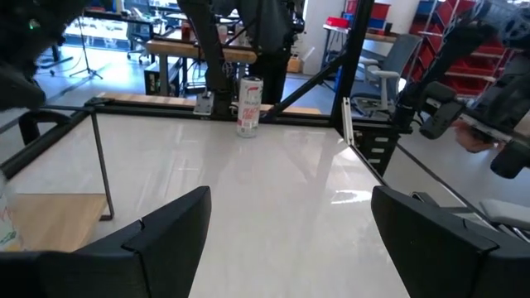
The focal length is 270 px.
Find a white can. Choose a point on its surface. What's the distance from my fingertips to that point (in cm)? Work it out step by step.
Where the fingertips would meet: at (292, 198), depth ≈ 11.0 cm
White can: at (251, 87), depth ≈ 68.3 cm
Forward = object depth − fingertip depth = 68.3 − 11.0 = 57.3 cm
Right of the fingertips ≈ -5.1 cm
Down from the fingertips ≈ -18.2 cm
Straight-line distance = √(forward² + right² + down²) = √(57.3² + (-5.1)² + (-18.2)²) = 60.3 cm
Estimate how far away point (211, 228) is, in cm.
43.7
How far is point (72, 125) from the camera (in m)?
0.645
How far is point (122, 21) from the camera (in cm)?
347.2
